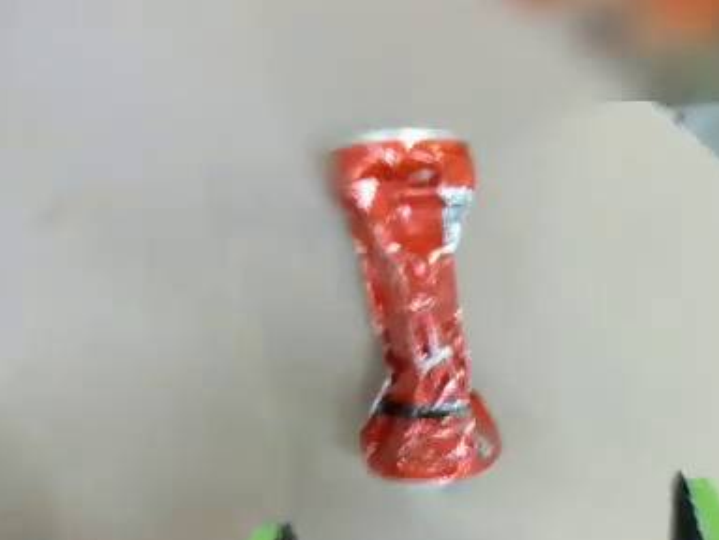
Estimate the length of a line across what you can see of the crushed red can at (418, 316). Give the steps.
Actual size ≈ 11.8 cm
Edge pixels: (399, 131), (436, 483)
Size in pixels = √((436 - 399)² + (483 - 131)²) = 354 px
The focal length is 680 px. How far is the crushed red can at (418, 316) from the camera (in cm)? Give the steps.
Distance = focal length · actual size / size in pixels = 680 · 11.8 / 354 = 22.7 cm
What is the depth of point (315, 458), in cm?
25.7
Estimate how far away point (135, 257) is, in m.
0.233
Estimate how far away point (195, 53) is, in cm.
23.8
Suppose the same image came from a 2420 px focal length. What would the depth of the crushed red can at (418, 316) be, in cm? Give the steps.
Distance = focal length · actual size / size in pixels = 2420 · 11.8 / 354 = 80.7 cm
